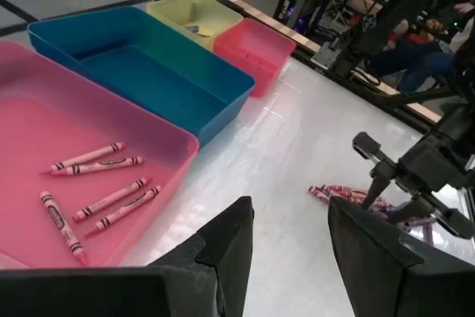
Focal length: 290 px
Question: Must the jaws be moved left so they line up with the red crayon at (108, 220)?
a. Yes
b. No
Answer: a. Yes

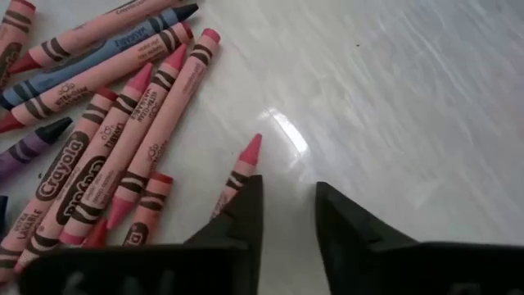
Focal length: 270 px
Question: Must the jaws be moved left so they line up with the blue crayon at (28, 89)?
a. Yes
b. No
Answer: a. Yes

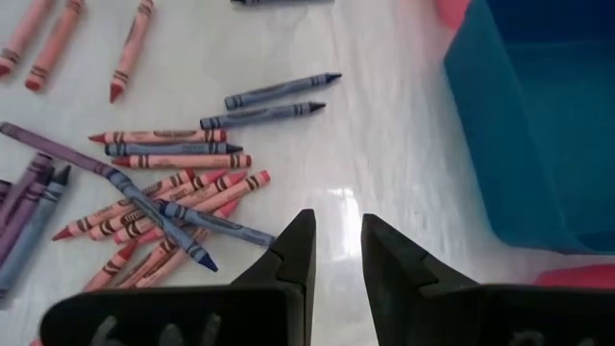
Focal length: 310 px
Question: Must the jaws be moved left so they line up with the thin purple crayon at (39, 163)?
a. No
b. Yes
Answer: b. Yes

